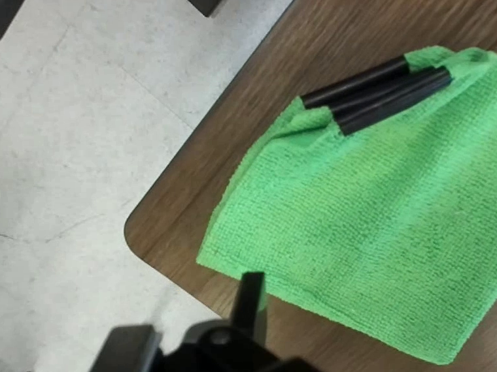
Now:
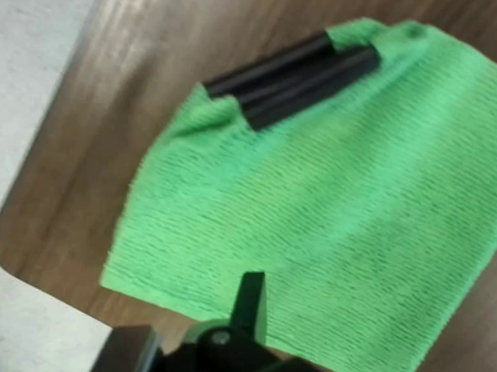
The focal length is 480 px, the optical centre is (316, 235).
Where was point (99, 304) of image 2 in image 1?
[207, 290]
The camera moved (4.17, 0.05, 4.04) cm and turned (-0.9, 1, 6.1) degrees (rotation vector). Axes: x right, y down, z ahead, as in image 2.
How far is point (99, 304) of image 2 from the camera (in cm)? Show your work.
In image 1: (207, 290)
Lens distortion: small
With the camera's turn undone = (207, 290) rotated by (0.9, -1, -6.1) degrees = (204, 294)
Parallax in x = 204 - 99 = 105 px
Pixels from centre = 204 - 316 = -112 px
Depth = (focal length * move right - pixels from centre * move ahead) / parallax = (480 * 4.17 - (-112) * 4.04) / 105 = (2001.6 - (-452.48)) / 105 = 2454.08 / 105 = 23.4 cm
